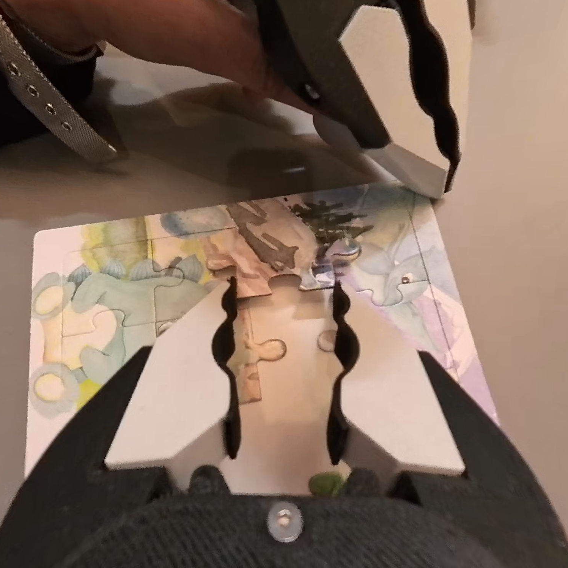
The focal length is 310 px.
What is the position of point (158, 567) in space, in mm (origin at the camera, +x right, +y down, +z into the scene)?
(-18, 42, 41)

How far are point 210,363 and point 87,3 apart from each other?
0.14 m

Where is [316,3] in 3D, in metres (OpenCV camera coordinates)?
(0.009, -0.078, 0.094)

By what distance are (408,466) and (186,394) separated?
0.173ft

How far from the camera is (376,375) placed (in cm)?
8.0

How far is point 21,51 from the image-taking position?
0.14m

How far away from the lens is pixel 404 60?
0.12 meters

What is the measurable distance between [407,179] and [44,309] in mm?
191

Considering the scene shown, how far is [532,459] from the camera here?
130 millimetres

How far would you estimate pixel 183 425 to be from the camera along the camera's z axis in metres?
0.07

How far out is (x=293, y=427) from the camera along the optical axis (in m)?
0.14

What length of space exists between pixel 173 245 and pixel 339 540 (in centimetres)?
15.2

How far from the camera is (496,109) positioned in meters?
0.19

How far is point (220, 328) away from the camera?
9.9cm

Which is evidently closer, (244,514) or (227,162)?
(244,514)

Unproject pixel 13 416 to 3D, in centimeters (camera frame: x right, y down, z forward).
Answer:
(-12.7, 6.3, 13.9)

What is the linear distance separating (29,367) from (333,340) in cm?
14.9

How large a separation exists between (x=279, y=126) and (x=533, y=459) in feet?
0.71

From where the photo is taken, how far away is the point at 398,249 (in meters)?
0.17
